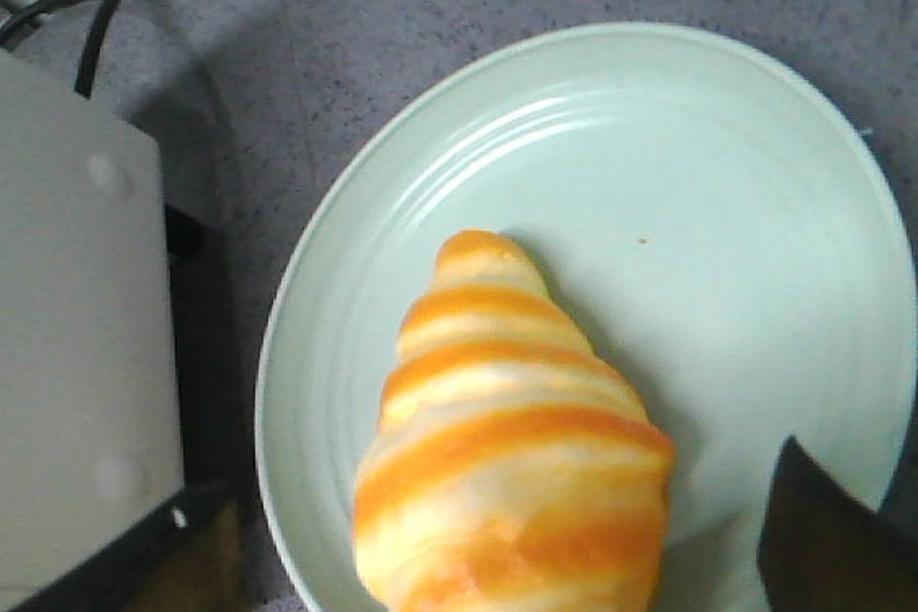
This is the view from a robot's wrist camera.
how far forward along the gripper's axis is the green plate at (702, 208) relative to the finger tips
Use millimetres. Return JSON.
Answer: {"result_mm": 130}
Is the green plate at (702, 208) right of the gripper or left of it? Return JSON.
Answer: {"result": "right"}
